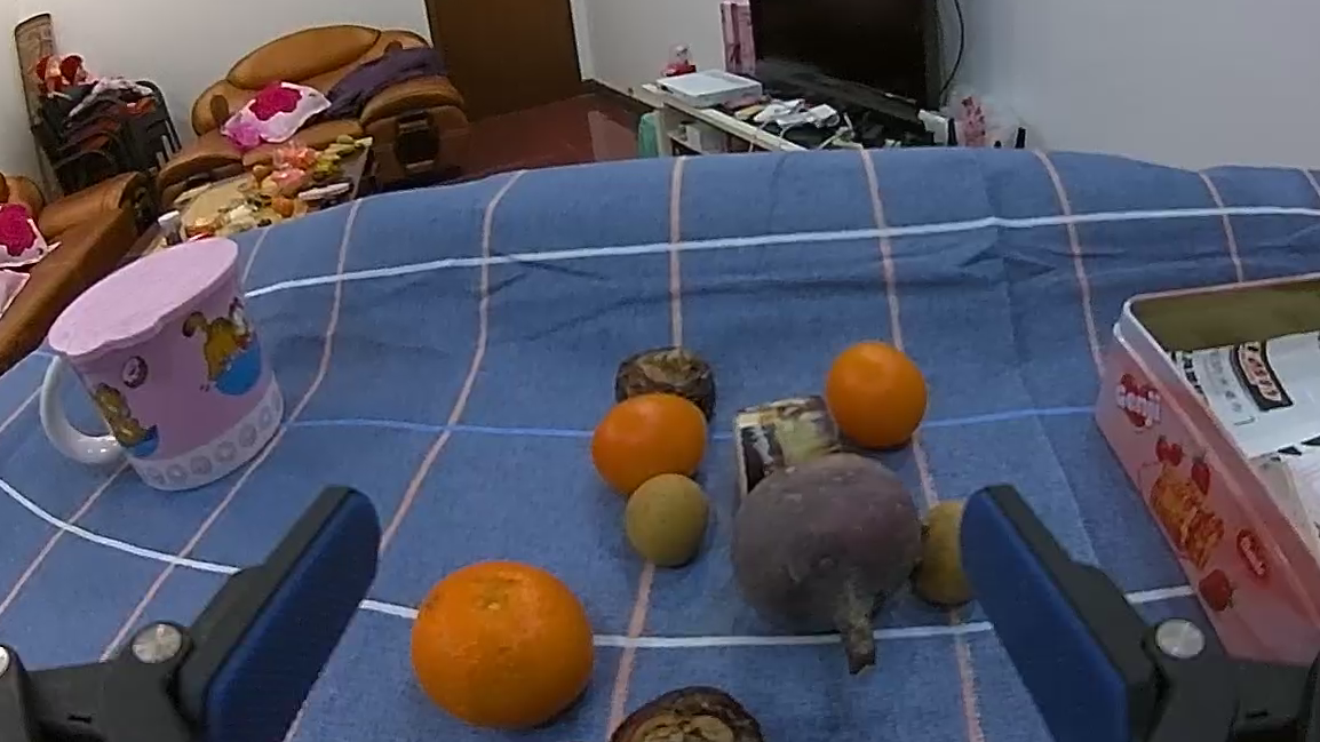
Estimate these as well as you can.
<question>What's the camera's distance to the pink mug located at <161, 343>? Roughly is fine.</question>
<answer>0.22 meters</answer>
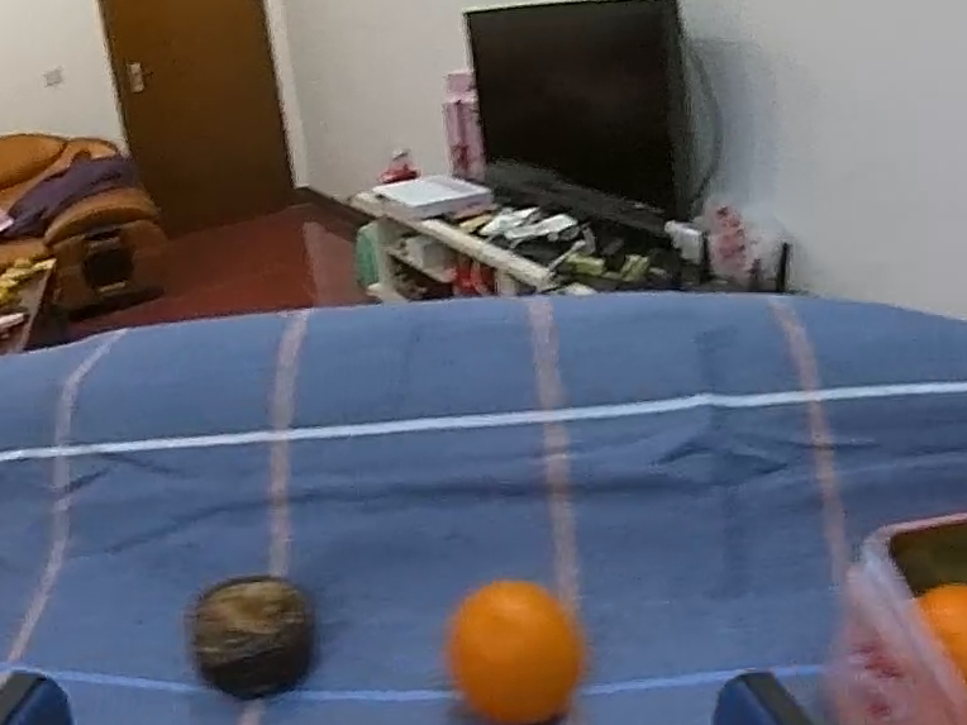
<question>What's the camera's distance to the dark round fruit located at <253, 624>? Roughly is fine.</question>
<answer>0.21 meters</answer>
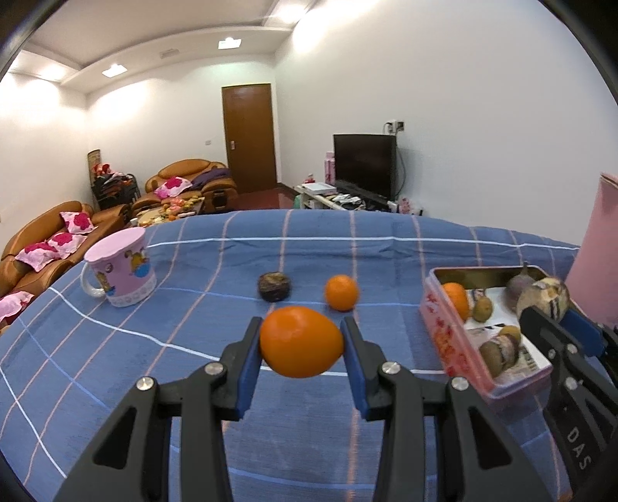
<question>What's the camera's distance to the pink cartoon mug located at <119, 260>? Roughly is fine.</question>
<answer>0.23 meters</answer>
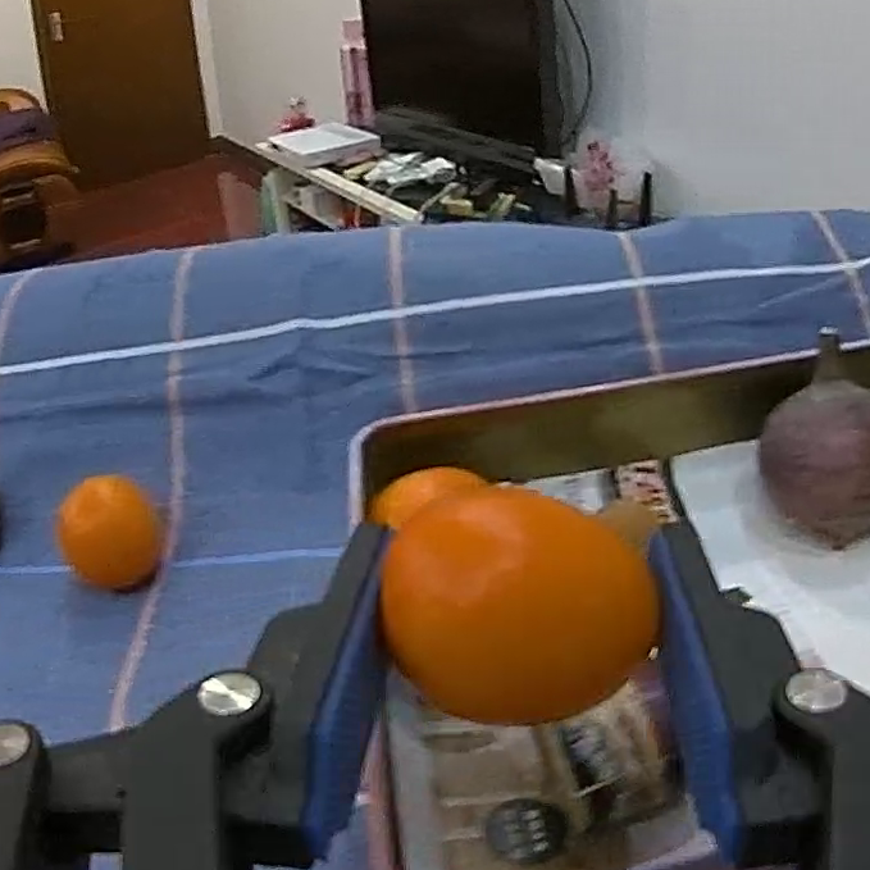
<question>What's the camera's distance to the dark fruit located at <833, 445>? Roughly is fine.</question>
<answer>0.21 meters</answer>
